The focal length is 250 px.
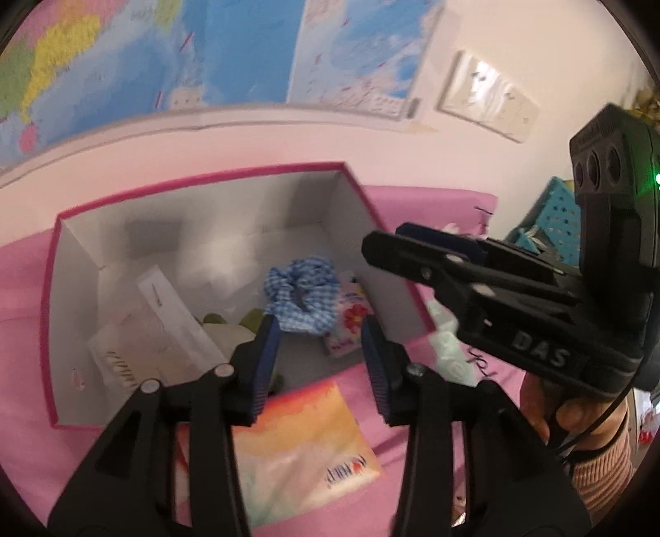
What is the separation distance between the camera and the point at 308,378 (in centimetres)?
21.2

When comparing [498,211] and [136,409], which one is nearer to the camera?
[136,409]

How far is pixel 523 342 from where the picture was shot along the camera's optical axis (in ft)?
0.198

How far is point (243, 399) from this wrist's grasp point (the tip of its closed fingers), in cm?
6.6

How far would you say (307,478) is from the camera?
0.394ft

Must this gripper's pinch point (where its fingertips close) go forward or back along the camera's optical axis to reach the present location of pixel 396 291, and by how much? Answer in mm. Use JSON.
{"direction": "forward", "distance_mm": 67}

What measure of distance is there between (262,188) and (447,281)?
0.186 metres

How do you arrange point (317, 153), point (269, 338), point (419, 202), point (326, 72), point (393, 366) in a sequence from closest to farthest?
point (393, 366)
point (269, 338)
point (326, 72)
point (317, 153)
point (419, 202)

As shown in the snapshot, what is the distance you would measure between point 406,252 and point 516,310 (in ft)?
0.192

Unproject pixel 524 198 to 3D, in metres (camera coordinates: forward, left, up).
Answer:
(0.496, -0.547, 0.170)

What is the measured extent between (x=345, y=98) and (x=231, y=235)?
7.34 inches

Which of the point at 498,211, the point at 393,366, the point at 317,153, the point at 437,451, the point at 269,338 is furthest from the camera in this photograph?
the point at 498,211

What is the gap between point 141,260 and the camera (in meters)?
0.229

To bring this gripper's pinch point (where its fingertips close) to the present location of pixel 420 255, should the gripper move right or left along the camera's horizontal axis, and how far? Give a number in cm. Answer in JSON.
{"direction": "right", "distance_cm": 4.6}

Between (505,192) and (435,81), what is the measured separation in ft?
1.231

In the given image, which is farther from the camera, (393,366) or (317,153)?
(317,153)

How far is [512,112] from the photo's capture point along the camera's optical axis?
0.840ft

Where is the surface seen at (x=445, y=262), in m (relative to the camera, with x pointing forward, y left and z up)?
(0.097, -0.053, 0.000)

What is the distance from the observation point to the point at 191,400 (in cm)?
6.6

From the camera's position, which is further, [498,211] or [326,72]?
[498,211]

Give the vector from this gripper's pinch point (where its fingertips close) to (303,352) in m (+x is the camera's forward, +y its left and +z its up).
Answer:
(0.092, 0.014, -0.048)

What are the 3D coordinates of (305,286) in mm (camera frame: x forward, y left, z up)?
(219, 12, -21)

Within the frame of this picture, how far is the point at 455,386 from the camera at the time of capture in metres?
0.069

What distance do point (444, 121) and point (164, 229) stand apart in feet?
1.136

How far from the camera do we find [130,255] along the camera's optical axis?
222 mm

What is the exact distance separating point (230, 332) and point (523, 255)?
0.208m

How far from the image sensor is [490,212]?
43.2 cm
